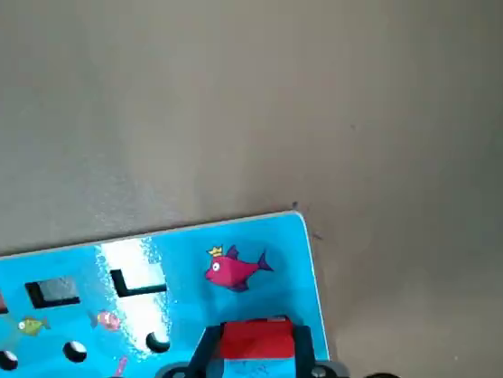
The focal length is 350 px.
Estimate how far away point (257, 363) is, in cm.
16.8
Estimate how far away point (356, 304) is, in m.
0.161
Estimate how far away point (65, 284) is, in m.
0.168
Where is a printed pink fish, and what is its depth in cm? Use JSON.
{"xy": [235, 268], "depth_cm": 15.7}
